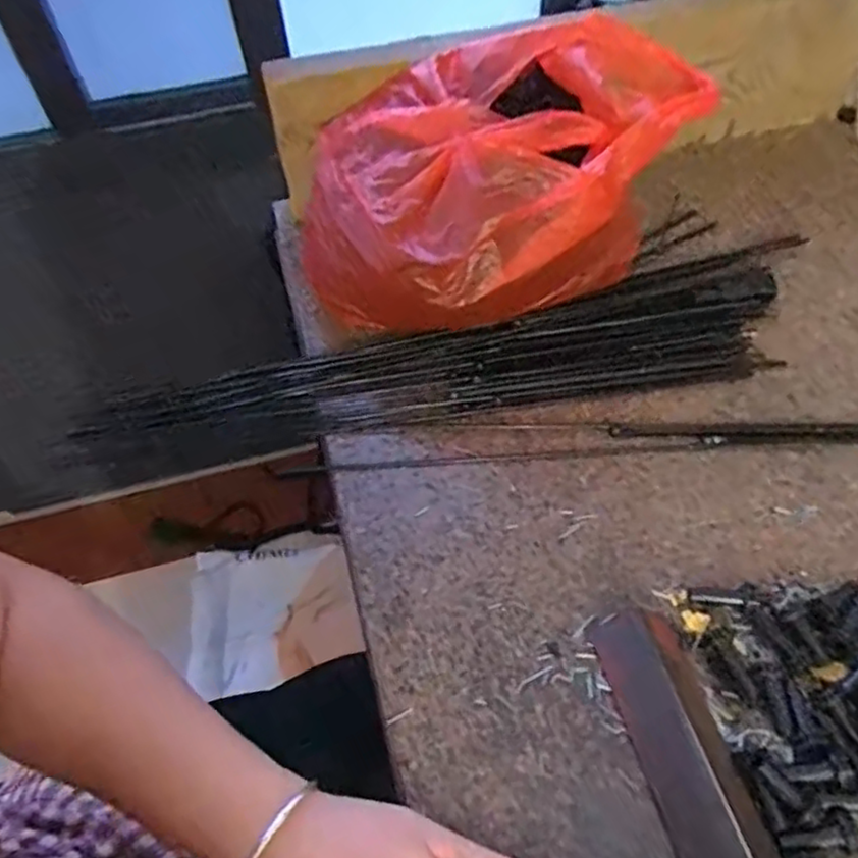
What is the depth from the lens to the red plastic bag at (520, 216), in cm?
52.9
